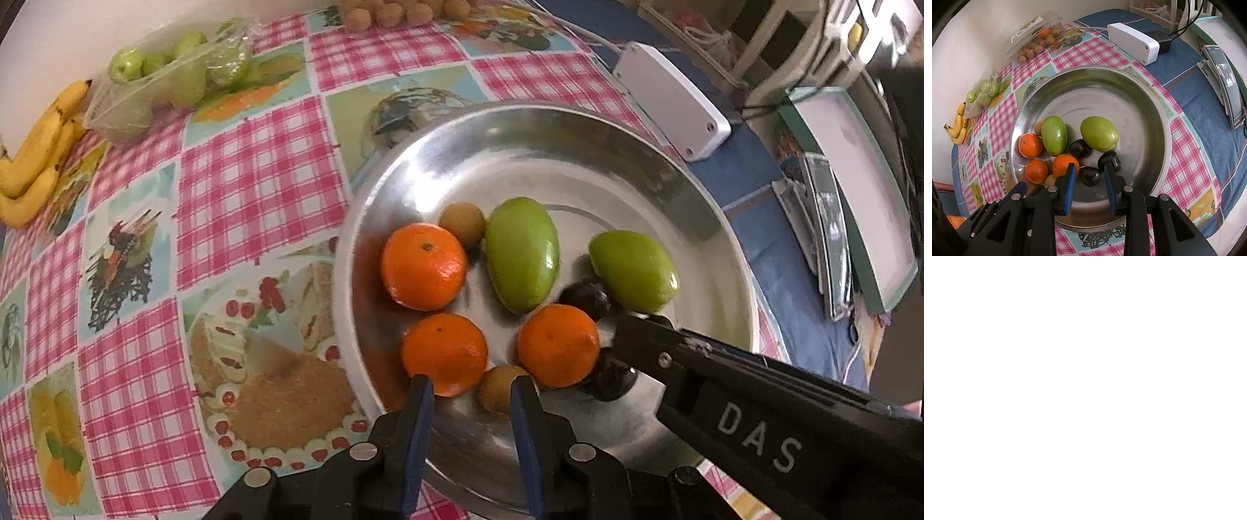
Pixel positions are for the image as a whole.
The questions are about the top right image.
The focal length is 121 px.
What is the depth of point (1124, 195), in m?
0.074
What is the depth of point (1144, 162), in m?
0.139
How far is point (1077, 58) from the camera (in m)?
0.215
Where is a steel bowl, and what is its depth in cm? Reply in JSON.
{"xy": [1089, 68], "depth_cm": 16.2}
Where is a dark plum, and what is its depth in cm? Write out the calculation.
Position in the image: (1090, 176)
Edges: (1078, 175), (1100, 178)
Span in pixels = sqrt((1100 - 1078)^2 + (178 - 175)^2) = 22 px
Real span ≈ 2.6 cm
Depth = focal length * real span / span in pixels = 121 * 2.6 / 22 = 14.3 cm
